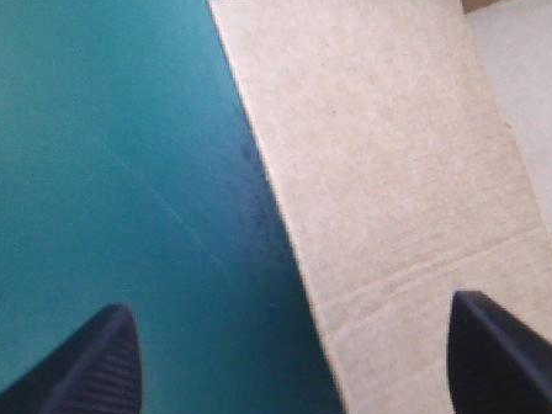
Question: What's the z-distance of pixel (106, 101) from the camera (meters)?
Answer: around 0.297 meters

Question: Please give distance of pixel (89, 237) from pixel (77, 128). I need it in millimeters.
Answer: around 53 millimeters

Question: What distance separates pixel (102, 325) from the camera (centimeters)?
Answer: around 10.7 centimeters

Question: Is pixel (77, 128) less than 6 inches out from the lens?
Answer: no

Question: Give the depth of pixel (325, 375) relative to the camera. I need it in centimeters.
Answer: around 28.3 centimeters

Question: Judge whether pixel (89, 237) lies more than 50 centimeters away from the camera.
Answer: no

